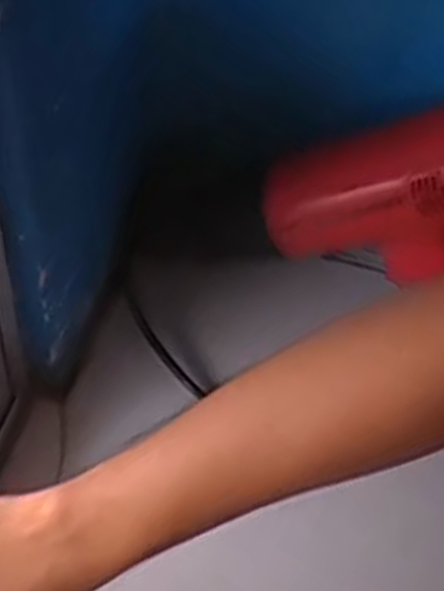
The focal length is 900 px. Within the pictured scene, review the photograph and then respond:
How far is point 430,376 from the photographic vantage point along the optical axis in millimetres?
388

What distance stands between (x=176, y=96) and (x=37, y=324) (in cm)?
20.6

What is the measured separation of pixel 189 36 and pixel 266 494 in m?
0.34

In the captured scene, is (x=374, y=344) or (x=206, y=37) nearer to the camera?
(x=374, y=344)

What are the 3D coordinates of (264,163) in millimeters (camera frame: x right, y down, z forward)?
(31, -98, 670)

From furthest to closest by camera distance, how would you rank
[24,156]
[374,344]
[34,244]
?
[34,244], [24,156], [374,344]

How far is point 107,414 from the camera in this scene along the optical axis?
663mm

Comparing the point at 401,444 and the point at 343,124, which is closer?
the point at 401,444

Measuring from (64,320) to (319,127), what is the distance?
0.748 ft

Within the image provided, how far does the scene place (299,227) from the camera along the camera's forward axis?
1.994ft

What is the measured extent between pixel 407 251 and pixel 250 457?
0.741 feet

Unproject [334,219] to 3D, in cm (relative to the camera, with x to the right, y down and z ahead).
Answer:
(7.2, -5.0, 59.1)

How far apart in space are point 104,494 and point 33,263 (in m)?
0.14

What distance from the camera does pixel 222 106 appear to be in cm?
65.8

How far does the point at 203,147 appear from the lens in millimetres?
675

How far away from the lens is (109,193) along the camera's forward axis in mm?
644

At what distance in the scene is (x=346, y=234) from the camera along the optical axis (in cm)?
59.9

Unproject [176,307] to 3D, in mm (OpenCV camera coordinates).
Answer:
(-34, 9, 677)

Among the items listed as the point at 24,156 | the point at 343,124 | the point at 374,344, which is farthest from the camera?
the point at 343,124

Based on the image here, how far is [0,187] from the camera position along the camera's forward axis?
1.505 feet

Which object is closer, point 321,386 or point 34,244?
point 321,386

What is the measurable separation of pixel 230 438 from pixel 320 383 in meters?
0.05

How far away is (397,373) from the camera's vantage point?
0.39m
